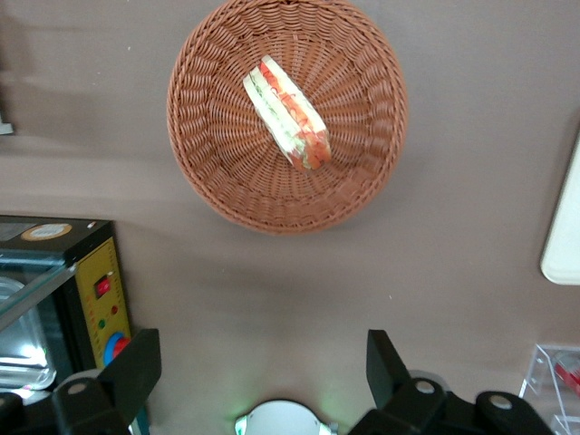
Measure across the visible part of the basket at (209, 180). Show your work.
Physical size ≈ 29.2 cm
Edges: (167, 116), (406, 116)
Apparent size = 406 - 167 = 239 px
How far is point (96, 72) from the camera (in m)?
0.478
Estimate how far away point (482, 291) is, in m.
0.555
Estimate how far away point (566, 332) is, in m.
0.570
